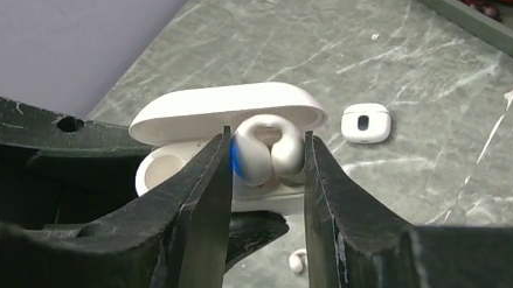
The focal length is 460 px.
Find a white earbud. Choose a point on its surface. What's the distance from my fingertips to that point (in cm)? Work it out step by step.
Where the fingertips would meet: at (267, 146), depth ≈ 14.9 cm
White earbud: at (256, 162), depth ≈ 14.7 cm
Forward = object depth − fingertip depth = 14.7 − 14.9 = -0.2 cm
Right of the fingertips ≈ -0.4 cm
Down from the fingertips ≈ 0.5 cm
Straight-line distance = √(forward² + right² + down²) = √((-0.2)² + (-0.4)² + 0.5²) = 0.7 cm
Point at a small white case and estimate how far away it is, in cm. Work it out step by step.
Location: (365, 121)
Opposite edges: (341, 123), (390, 123)
Apparent size = 390 − 341 = 49 px
Actual size ≈ 5.3 cm
Depth = focal length × actual size ÷ apparent size = 460 × 5.3 ÷ 49 = 49.8 cm
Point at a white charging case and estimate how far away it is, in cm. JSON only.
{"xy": [180, 120], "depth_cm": 15.0}
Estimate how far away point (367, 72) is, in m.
0.56
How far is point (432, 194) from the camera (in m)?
0.45
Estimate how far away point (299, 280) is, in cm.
45.2
